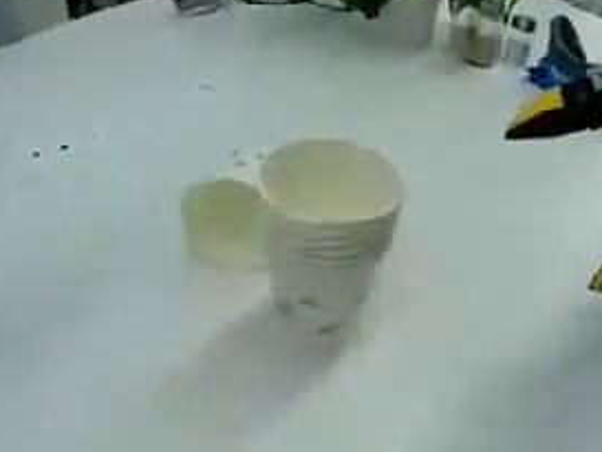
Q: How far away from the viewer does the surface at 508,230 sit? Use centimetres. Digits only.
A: 39.4
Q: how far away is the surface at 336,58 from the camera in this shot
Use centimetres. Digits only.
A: 68.4
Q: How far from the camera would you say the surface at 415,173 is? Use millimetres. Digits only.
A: 452
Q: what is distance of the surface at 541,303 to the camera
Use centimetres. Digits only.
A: 33.0
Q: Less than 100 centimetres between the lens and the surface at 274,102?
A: Yes.
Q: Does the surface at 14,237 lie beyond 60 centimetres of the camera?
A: No.
